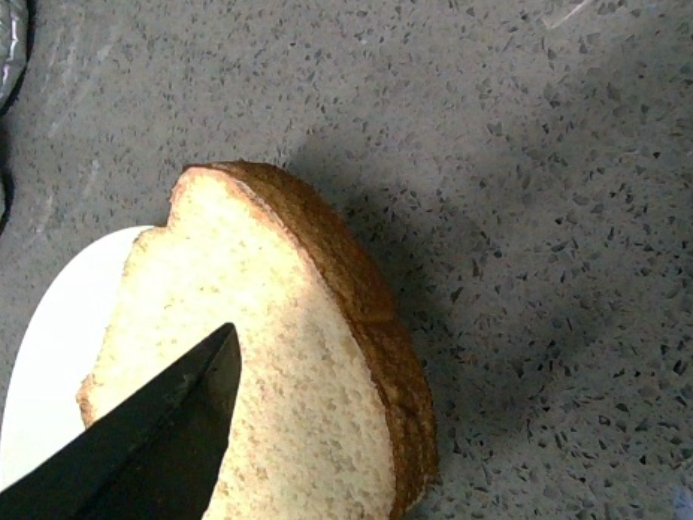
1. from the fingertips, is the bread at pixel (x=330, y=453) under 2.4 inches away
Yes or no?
Yes.
